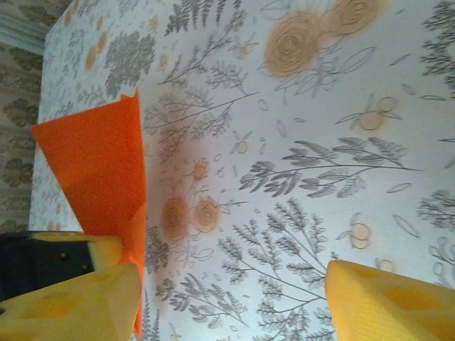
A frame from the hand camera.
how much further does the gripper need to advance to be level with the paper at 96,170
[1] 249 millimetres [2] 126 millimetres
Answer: 2
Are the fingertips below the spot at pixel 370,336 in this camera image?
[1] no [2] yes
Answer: 1
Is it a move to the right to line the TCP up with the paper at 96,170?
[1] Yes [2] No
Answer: 2
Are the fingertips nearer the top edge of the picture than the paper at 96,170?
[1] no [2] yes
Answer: 1
